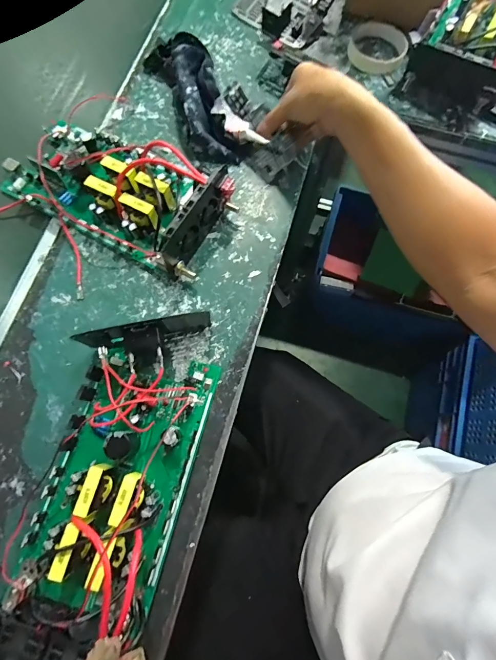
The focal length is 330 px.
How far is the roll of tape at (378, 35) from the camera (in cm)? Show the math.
Edges: (347, 48), (408, 48)
Actual span ≈ 9.3 cm
Span in pixels = 408 − 347 = 61 px
Depth = focal length × actual span / span in pixels = 330 × 9.3 / 61 = 50.3 cm
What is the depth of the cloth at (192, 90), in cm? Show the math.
Edges: (167, 41), (236, 165)
Actual span ≈ 18.9 cm
Span in pixels = √((236 − 167)² + (165 − 41)²) = 142 px
Depth = focal length × actual span / span in pixels = 330 × 18.9 / 142 = 43.9 cm
